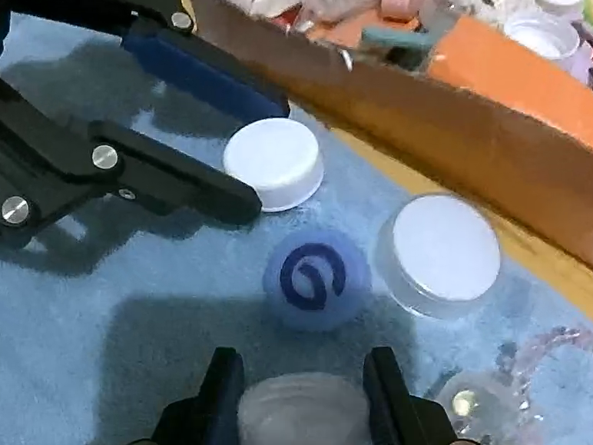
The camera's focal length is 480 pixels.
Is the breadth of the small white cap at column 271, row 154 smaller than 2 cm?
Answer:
No.
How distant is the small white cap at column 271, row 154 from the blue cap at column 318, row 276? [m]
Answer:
0.040 m.
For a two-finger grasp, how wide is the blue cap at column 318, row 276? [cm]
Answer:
3.2 cm.
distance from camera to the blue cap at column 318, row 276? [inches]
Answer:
5.5 in.
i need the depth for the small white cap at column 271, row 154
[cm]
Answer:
14.6 cm.
